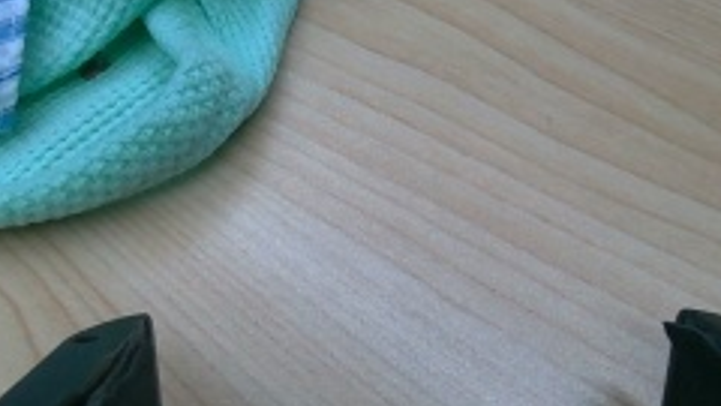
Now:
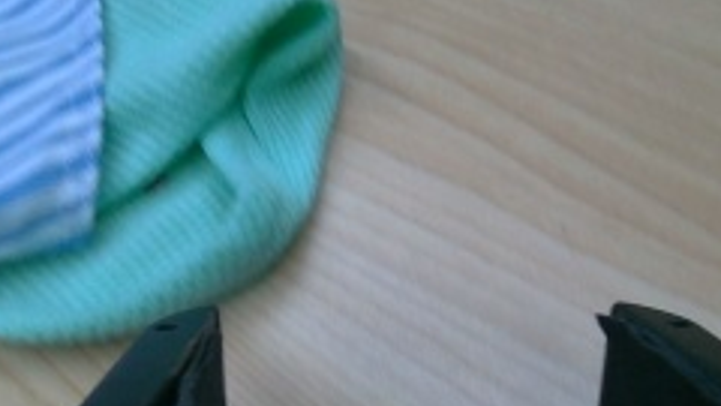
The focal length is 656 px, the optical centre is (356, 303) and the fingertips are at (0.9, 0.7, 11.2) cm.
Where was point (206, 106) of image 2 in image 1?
out of view
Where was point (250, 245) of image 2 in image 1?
[194, 124]
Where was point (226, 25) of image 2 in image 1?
out of view
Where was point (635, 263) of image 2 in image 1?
[629, 157]
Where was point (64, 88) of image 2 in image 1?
out of view
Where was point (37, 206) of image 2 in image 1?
out of view
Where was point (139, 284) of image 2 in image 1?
[68, 169]
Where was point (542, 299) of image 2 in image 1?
[525, 192]
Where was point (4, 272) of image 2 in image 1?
out of view
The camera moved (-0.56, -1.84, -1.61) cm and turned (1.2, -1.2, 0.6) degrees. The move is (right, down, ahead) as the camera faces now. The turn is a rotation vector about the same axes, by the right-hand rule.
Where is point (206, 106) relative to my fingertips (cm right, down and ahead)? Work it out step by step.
Match in image 1: out of view, so can't triangulate
Estimated depth ~ 15.5 cm
Right of the camera = (x - centre x) * depth / focal length = (206 - 356) * 15.5 / 656 = -3.5 cm
Down from the camera = (y - centre y) * depth / focal length = (106 - 303) * 15.5 / 656 = -4.7 cm
From the fingertips = (right, down, depth) - fingertips = (-3.5, -4.7, 15.5) - (0.9, 0.7, 11.2) = (-4.4, -5.4, 4.3) cm
Is that point where the fingertips would close? no
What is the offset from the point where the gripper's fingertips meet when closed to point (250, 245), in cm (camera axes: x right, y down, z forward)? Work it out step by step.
Match in image 1: (194, 124)
Lens distortion: small
With the camera's turn undone = (194, 124) rotated by (-1.2, 1.2, -0.6) degrees = (208, 141)
Disparity in y = 141 - 245 = -104 px
Pixels from centre = 141 - 303 = -162 px
Depth = (focal length * move down - pixels from centre * move ahead) / disparity = (656 * (-1.84) - (-162) * (-1.61)) / (-104) = (-1207.04 - 260.82) / (-104) = -1467.86 / (-104) = 14.1 cm
Right of the camera = (x - centre x) * depth / focal length = (250 - 356) * 14.1 / 656 = -2.3 cm
Down from the camera = (y - centre y) * depth / focal length = (245 - 303) * 14.1 / 656 = -1.2 cm
From the fingertips = (right, down, depth) - fingertips = (-2.3, -1.2, 14.1) - (0.9, 0.7, 11.2) = (-3.2, -1.9, 2.9) cm
Is that point where the fingertips would close? no
